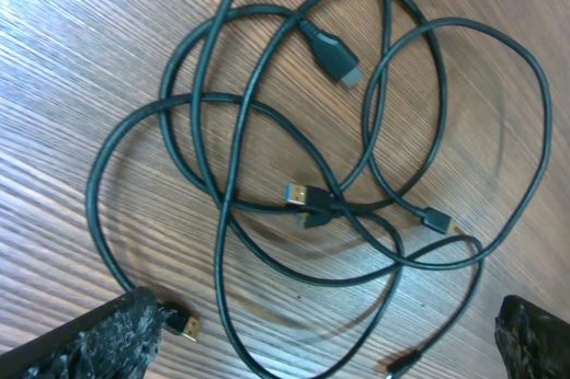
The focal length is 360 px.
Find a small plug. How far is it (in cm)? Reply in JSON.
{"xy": [182, 324], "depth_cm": 22.5}
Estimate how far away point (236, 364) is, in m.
0.260
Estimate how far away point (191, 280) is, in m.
0.230
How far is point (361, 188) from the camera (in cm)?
27.6
